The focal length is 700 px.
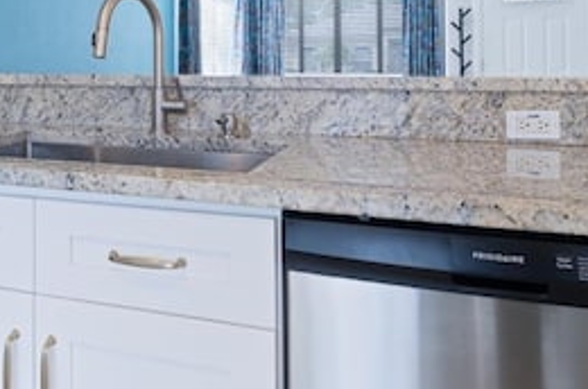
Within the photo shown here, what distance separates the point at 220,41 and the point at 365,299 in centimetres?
598

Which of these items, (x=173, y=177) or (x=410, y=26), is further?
(x=410, y=26)

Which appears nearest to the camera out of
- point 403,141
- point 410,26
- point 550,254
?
point 550,254

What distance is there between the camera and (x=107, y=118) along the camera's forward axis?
1967mm

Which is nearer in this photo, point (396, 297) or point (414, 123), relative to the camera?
point (396, 297)

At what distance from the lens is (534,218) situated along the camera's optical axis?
40.5 inches

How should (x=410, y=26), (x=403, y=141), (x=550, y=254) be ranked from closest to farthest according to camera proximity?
(x=550, y=254)
(x=403, y=141)
(x=410, y=26)

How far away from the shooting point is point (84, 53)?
3.67m

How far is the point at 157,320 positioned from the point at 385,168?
49cm

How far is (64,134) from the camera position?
6.21ft

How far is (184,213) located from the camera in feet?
3.76

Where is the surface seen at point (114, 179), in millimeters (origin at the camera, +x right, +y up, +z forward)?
(-300, 24, 1140)

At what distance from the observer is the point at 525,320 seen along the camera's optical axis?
41.8 inches

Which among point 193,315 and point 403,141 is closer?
point 193,315

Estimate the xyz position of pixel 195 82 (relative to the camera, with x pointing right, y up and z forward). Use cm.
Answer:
(-27, 31, 189)

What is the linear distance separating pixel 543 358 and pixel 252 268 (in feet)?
1.35

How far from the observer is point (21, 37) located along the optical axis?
3043 millimetres

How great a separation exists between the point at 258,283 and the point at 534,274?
39 cm

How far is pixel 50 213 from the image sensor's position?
1.20 metres

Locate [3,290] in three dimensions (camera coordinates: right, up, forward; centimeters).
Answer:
(-53, -18, 124)

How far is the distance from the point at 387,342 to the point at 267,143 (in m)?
0.73

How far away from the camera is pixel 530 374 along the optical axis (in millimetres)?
1075

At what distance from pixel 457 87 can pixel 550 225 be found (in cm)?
77
